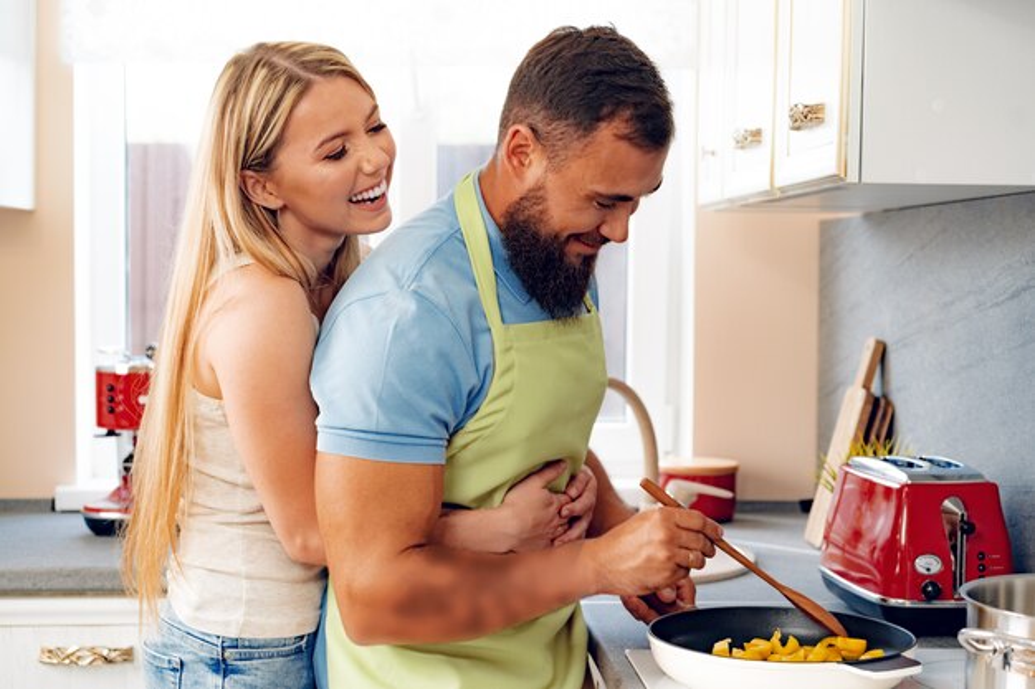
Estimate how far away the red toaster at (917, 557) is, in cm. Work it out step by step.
Opposite edges: (821, 547), (1012, 545)
Actual size ≈ 25.5 cm
Apparent size = √((1012 − 821)² + (547 − 545)²) = 191 px
Focal length ≈ 1400 px
Distance = focal length × actual size ÷ apparent size = 1400 × 25.5 ÷ 191 = 186.9 cm
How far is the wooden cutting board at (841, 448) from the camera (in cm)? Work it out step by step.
Opposite edges: (883, 340), (819, 548)
Actual size ≈ 40.4 cm
Apparent size = √((883 − 819)² + (548 − 340)²) = 218 px
Distance = focal length × actual size ÷ apparent size = 1400 × 40.4 ÷ 218 = 259.4 cm
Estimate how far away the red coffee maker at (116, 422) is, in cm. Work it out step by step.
Opposite edges: (126, 358), (101, 536)
Actual size ≈ 33.3 cm
Apparent size = √((126 − 101)² + (536 − 358)²) = 180 px
Distance = focal length × actual size ÷ apparent size = 1400 × 33.3 ÷ 180 = 259.0 cm
